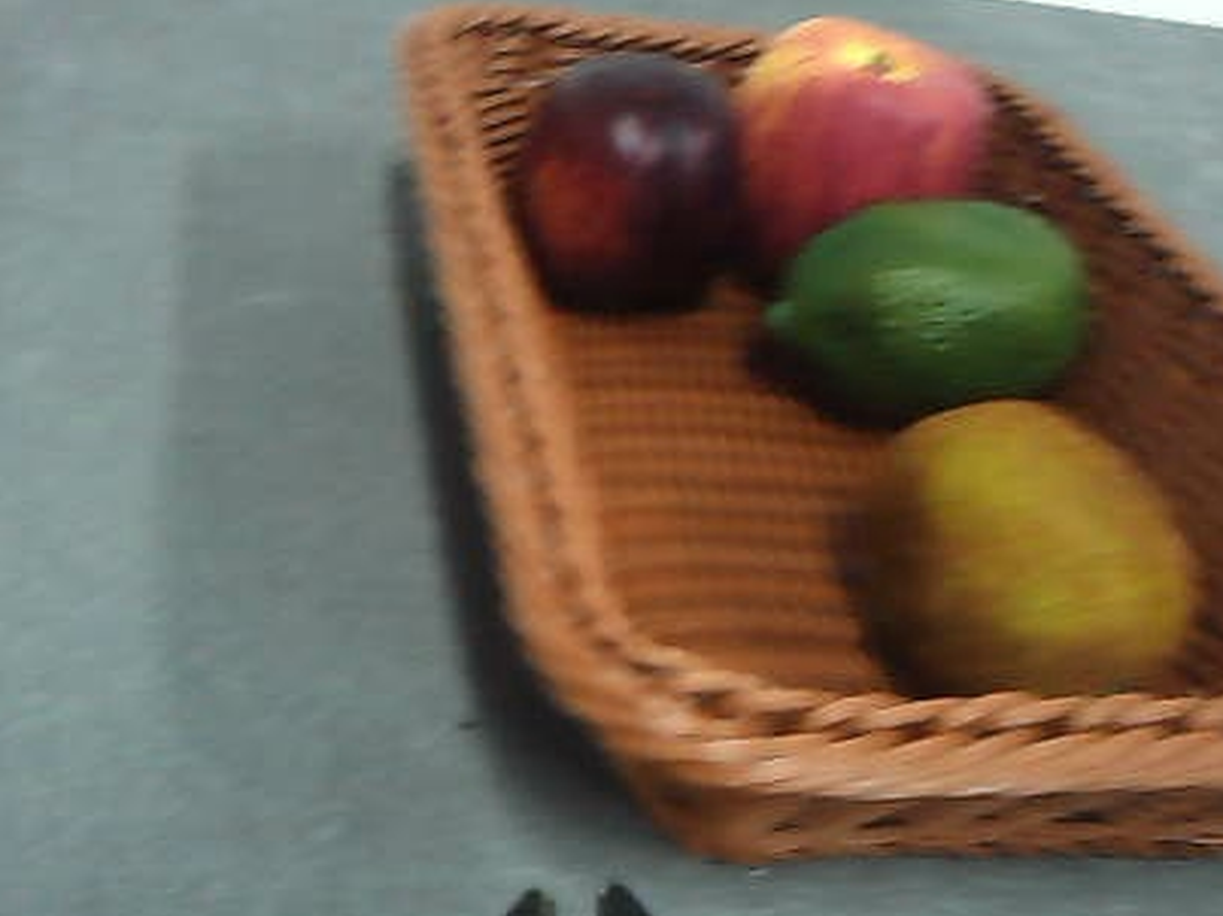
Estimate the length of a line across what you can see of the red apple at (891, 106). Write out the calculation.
Actual size ≈ 6.8 cm
Edge pixels: (741, 158), (979, 76)
Size in the image = √((979 - 741)² + (158 - 76)²) = 252 px
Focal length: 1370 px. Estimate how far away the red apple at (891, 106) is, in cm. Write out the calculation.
Depth = focal length × actual size / size in the image = 1370 × 6.8 / 252 = 37.0 cm
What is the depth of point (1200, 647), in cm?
30.4
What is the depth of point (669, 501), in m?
0.32
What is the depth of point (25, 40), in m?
0.47
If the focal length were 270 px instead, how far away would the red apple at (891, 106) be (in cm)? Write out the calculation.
Depth = focal length × actual size / size in the image = 270 × 6.8 / 252 = 7.3 cm
